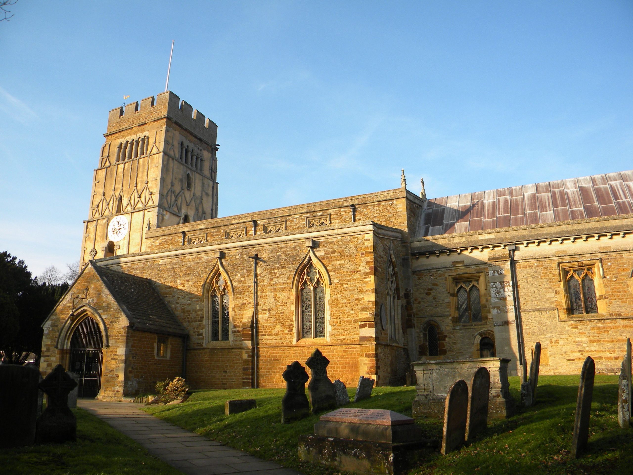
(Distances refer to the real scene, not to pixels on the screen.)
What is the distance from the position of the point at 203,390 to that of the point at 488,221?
15.2m

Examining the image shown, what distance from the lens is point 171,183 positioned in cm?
4197

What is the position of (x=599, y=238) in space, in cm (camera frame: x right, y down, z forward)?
(1128, 5, 2083)

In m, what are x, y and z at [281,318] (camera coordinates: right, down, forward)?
(-1.44, 3.32, 21.42)

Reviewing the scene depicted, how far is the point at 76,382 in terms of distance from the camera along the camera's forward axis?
1035 centimetres

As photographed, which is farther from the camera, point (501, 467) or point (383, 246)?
point (383, 246)

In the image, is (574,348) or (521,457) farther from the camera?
(574,348)

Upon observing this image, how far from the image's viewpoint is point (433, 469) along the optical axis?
8.26 metres

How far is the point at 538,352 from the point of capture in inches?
456

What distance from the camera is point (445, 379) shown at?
1064cm

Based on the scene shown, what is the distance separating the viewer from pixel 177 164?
43156mm

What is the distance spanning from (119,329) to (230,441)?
34.4 feet

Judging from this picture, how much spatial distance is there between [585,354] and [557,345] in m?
1.01

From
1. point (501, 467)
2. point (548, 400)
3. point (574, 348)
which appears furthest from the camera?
point (574, 348)

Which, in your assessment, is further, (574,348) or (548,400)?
(574,348)

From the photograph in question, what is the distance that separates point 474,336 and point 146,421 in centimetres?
1355

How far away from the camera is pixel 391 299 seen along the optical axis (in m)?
21.7

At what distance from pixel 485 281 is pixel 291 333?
847cm

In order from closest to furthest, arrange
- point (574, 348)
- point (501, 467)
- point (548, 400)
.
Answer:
point (501, 467) → point (548, 400) → point (574, 348)

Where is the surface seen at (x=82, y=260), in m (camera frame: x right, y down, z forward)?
(-18.60, 1.80, 41.56)

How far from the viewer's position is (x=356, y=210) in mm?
25906

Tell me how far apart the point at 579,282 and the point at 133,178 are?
33.4m

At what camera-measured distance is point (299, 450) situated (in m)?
9.70
